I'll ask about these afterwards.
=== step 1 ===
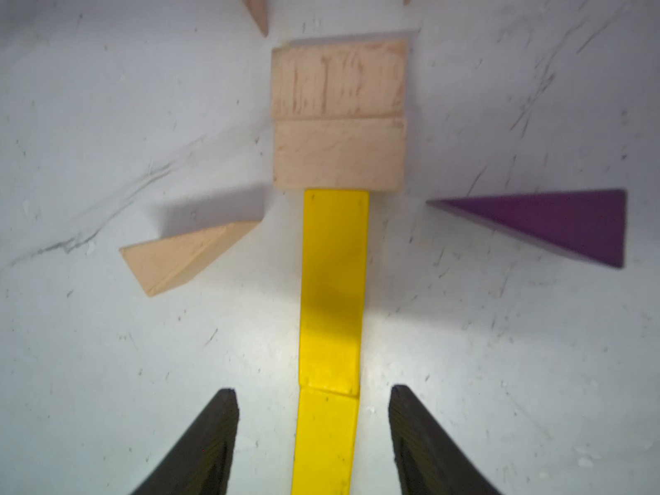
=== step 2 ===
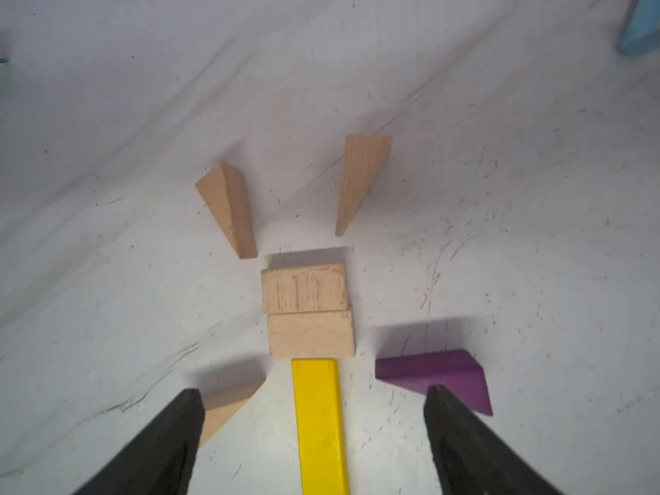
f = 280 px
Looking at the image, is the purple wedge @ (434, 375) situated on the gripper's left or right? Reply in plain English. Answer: Horizontally, the purple wedge @ (434, 375) is offset from the gripper to the right.
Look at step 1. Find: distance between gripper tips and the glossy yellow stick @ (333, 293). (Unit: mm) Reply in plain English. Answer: The separation between the fingertips and the glossy yellow stick @ (333, 293) measures 49 mm.
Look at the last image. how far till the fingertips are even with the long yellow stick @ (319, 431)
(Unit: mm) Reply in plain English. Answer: In the gripper's forward direction, the gap from the tips to the long yellow stick @ (319, 431) measures 54 mm.
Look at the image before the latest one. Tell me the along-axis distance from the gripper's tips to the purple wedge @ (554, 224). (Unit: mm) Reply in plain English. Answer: Along where the gripper points, the separation between its tips and the purple wedge @ (554, 224) is 30 mm.
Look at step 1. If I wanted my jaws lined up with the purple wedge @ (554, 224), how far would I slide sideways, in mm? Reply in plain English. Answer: To line the gripper up with the purple wedge @ (554, 224), it needs to move 86 mm right.
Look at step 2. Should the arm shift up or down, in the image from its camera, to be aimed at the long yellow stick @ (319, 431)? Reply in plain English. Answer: In image space, the end effector points at the long yellow stick @ (319, 431) after moving down.
